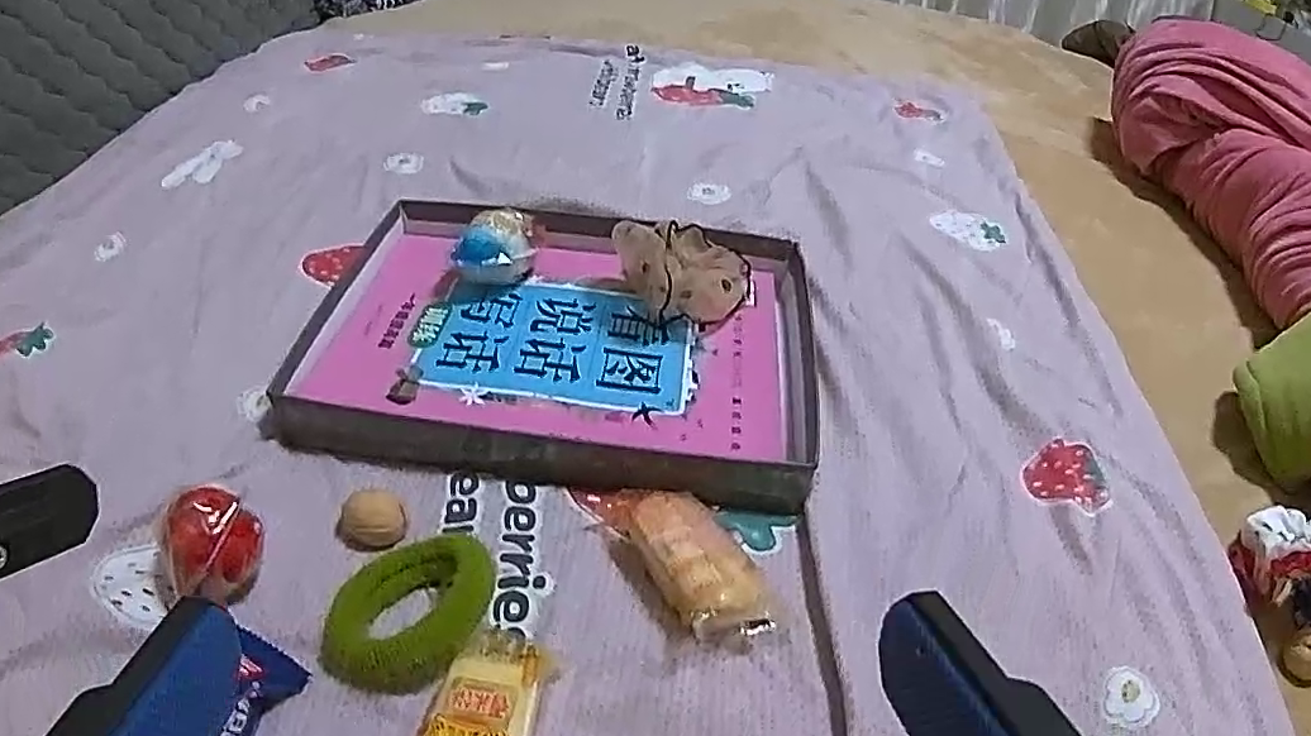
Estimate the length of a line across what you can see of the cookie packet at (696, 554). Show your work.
True size ~ 4.1 cm
Endpoints: (656, 587), (726, 531)
Apparent size = sqrt((726 - 656)**2 + (587 - 531)**2) = 90 px
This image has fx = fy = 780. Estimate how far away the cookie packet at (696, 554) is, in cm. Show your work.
Depth = focal length * true size / apparent size = 780 * 4.1 / 90 = 35.5 cm
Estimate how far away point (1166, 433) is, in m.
0.437
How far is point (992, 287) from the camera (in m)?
0.551
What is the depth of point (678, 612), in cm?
32.7
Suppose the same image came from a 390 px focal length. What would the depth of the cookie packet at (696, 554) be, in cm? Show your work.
Depth = focal length * true size / apparent size = 390 * 4.1 / 90 = 17.8 cm
